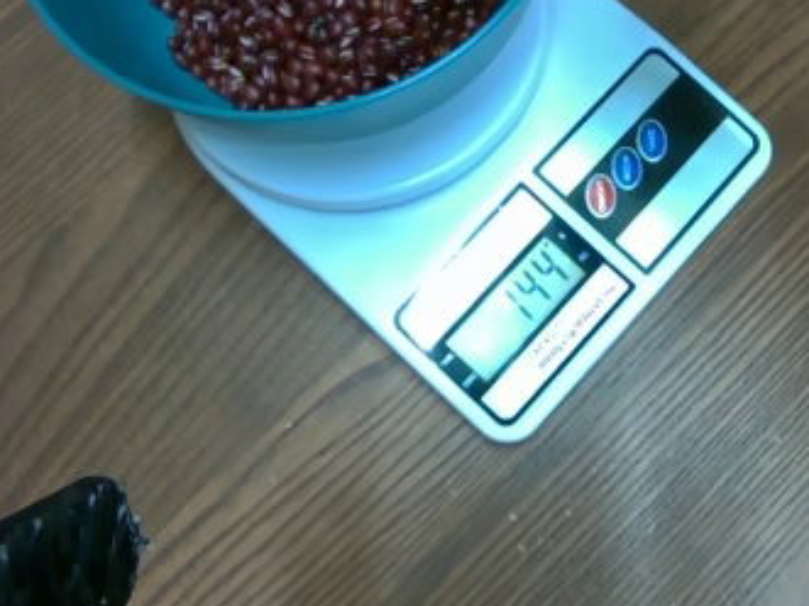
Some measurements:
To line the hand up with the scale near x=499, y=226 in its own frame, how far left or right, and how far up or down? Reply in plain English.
The in-plane displacement from the gripper axis to the scale near x=499, y=226 amounts to 8 mm to the left and 46 mm down.

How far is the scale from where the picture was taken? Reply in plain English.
Along the camera's viewing axis, the scale is 282 mm out.

